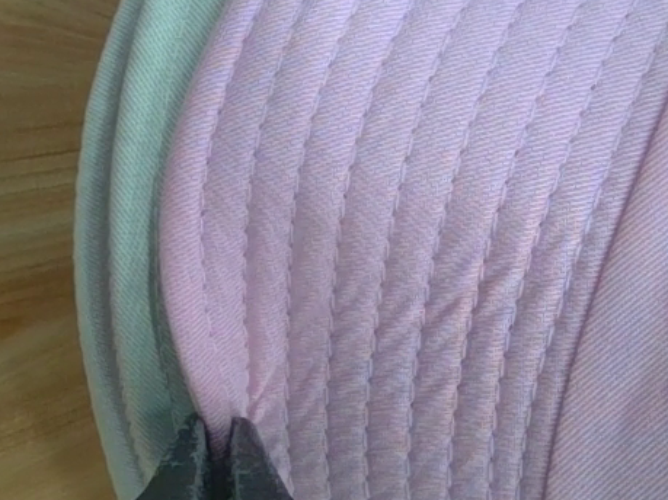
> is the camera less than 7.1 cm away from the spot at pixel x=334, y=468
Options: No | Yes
No
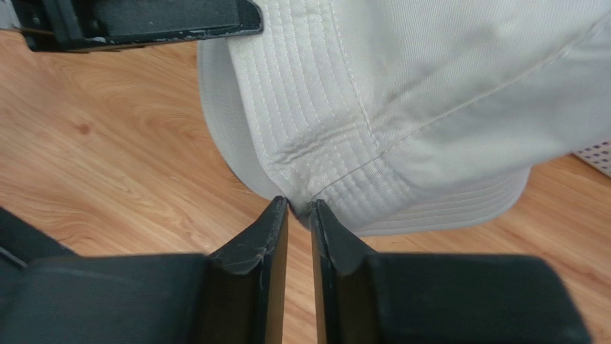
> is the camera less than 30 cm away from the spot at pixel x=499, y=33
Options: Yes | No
Yes
